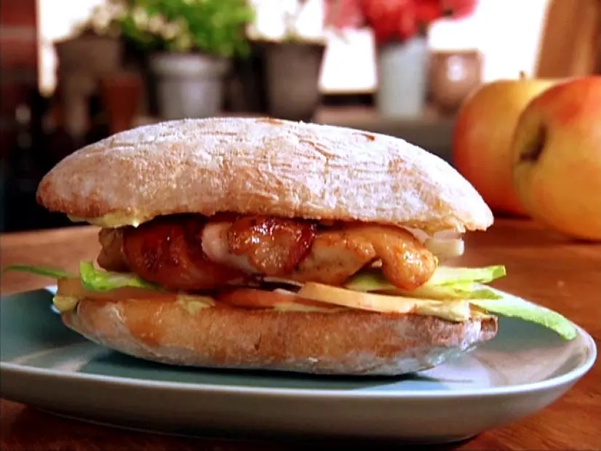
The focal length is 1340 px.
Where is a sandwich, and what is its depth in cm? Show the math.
Pixel: (278, 249)
Opposite edges: (38, 201), (570, 323)
Size in the image = √((570 − 38)² + (323 − 201)²) = 546 px
True size ≈ 19.7 cm
Distance = focal length × true size ÷ size in the image = 1340 × 19.7 ÷ 546 = 48.3 cm
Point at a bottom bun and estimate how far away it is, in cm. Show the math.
Pixel: (275, 337)
Opposite edges: (65, 322), (490, 337)
Size in the image = √((490 − 65)² + (337 − 322)²) = 425 px
True size ≈ 15.2 cm
Distance = focal length × true size ÷ size in the image = 1340 × 15.2 ÷ 425 = 47.9 cm
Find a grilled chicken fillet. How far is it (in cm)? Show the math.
Pixel: (261, 250)
Opposite edges: (101, 250), (433, 256)
Size in the image = √((433 − 101)² + (256 − 250)²) = 332 px
True size ≈ 12.0 cm
Distance = focal length × true size ÷ size in the image = 1340 × 12.0 ÷ 332 = 48.4 cm
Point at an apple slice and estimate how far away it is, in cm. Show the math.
Pixel: (386, 302)
Opposite edges: (299, 291), (471, 313)
Size in the image = √((471 − 299)² + (313 − 291)²) = 173 px
True size ≈ 6.2 cm
Distance = focal length × true size ÷ size in the image = 1340 × 6.2 ÷ 173 = 48.0 cm
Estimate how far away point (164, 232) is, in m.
0.499
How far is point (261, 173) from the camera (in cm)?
47.4
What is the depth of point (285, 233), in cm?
47.8
